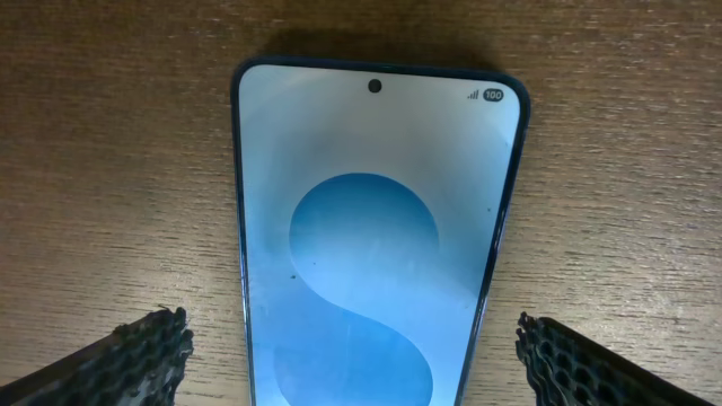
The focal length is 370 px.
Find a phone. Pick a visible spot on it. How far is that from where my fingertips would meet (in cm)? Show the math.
Where the fingertips would meet: pixel (357, 333), depth ≈ 9.5 cm
Phone: pixel (377, 144), depth ≈ 9.9 cm
Forward = object depth − fingertip depth = 9.9 − 9.5 = 0.4 cm
Right of the fingertips ≈ 0.5 cm
Down from the fingertips ≈ -5.0 cm
Straight-line distance = √(forward² + right² + down²) = √(0.4² + 0.5² + (-5.0)²) = 5.0 cm
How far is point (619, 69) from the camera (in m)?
0.093
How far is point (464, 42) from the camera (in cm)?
9.6
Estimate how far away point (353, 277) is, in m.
0.113
